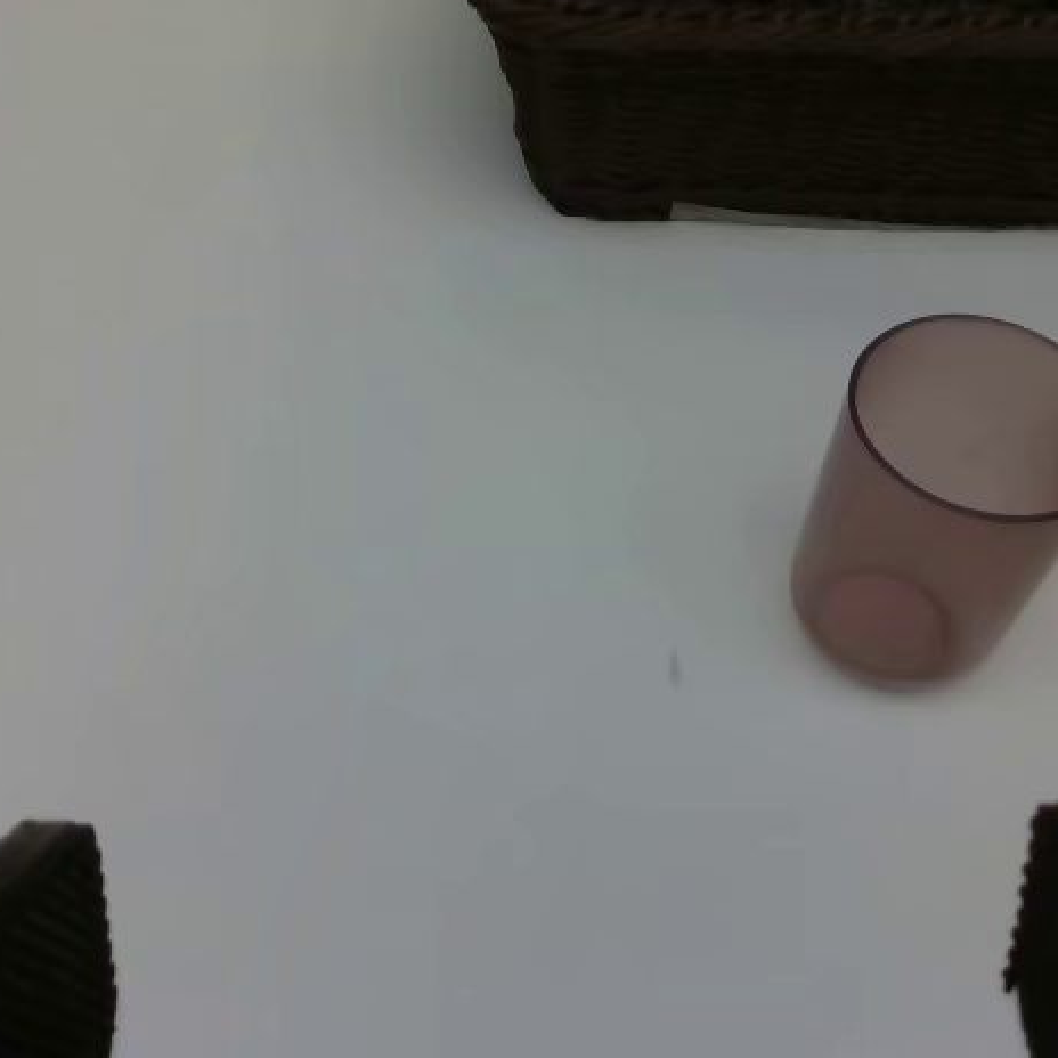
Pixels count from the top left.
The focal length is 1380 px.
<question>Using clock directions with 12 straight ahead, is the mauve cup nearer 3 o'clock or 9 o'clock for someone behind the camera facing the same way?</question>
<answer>3 o'clock</answer>
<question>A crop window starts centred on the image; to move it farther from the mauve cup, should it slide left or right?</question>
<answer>left</answer>
